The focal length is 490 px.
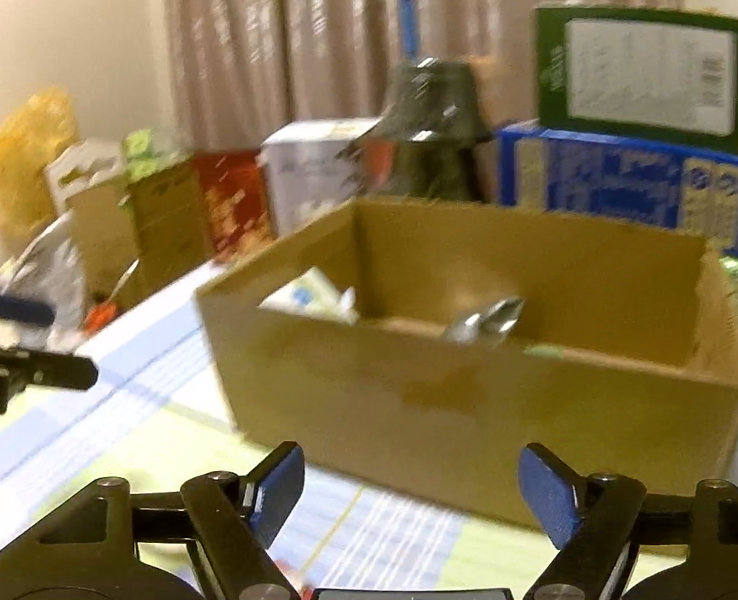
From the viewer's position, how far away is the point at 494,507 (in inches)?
10.93

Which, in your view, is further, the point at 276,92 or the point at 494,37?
the point at 276,92

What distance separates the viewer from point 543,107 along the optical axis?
433 mm

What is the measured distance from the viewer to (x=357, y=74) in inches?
59.34

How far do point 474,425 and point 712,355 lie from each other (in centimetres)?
17.3

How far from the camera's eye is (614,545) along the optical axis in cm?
6.4

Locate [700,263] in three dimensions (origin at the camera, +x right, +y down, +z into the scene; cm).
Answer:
(26.4, -3.3, 34.0)

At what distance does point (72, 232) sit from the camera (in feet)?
3.662

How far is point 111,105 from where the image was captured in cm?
170.6

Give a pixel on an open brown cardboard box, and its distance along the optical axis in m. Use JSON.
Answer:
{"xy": [480, 398], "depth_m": 0.245}

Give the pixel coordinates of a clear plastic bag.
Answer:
(487, 321)

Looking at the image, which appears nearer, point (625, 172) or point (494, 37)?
point (625, 172)

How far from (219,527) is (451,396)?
194mm

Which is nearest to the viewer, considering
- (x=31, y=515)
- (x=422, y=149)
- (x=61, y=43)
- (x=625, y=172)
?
(x=31, y=515)

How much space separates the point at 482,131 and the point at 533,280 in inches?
6.48

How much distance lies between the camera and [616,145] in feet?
1.311

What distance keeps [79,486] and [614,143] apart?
21.30 inches

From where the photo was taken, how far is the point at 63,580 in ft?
0.158

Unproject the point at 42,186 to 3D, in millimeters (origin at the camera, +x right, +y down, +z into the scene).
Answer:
(-1017, -362, 1298)
